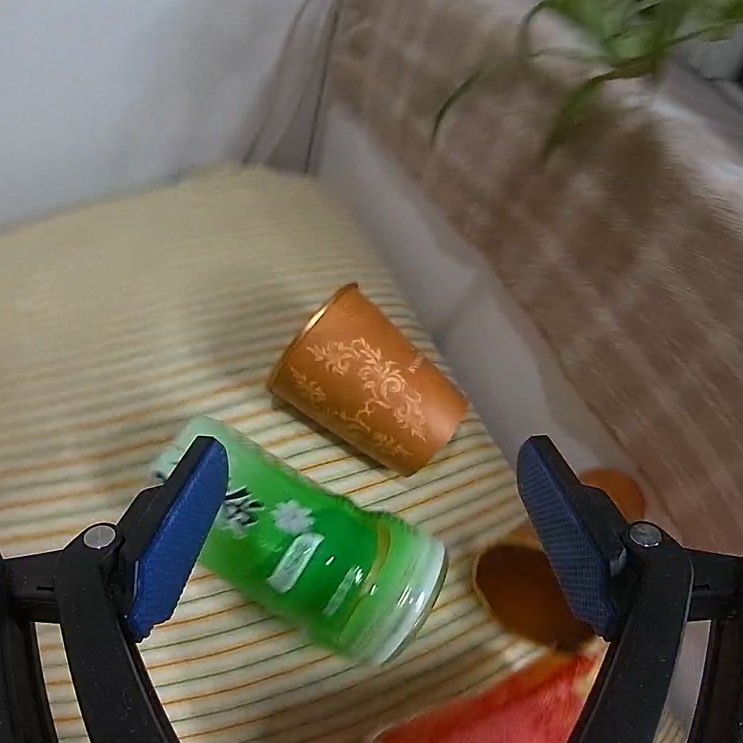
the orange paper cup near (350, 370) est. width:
56 millimeters
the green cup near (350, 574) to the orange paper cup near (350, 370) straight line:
91 millimeters
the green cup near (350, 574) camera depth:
148 millimeters
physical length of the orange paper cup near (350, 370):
85 millimeters
